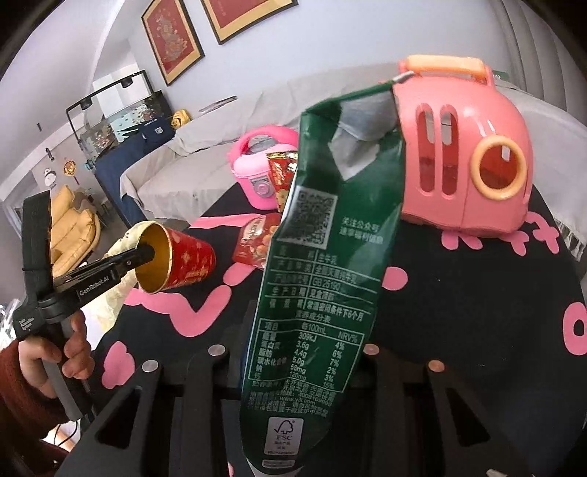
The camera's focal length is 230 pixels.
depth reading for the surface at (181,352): 19.2 centimetres.
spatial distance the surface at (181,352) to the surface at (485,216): 31.7 centimetres.
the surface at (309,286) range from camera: 6.6 centimetres.
